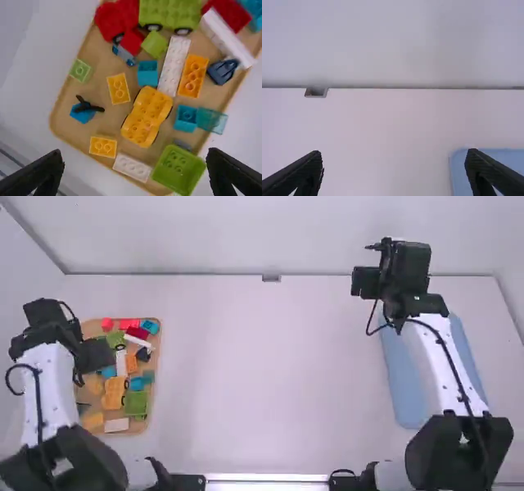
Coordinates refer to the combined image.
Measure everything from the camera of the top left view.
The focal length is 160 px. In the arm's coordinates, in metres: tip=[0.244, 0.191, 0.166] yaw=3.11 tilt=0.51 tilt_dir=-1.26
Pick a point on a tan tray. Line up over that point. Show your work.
Tan tray: at (98, 126)
Going straight down, the gripper lands at: (154, 122)
Gap right in the image ≈ -0.108 m
Gap up in the image ≈ -0.011 m
Image right, in the arm's axes = (cos(yaw), sin(yaw)) = (cos(3.11), sin(3.11)) = (-1.000, 0.032)
Image up, in the arm's axes = (-sin(yaw), cos(yaw)) = (-0.032, -1.000)
Move = gap right · image right + gap up · image up = -0.108 · (-1.000, 0.032) + (-0.011) · (-0.032, -1.000) = (0.108, 0.008) m
Goal = tip + move = (0.244, 0.191) + (0.108, 0.008) = (0.352, 0.199) m
Length of the move = √(0.108² + 0.008²) = 0.108 m
Lined up already (within 0.02 m)? 0.108 ≥ 0.02, so no
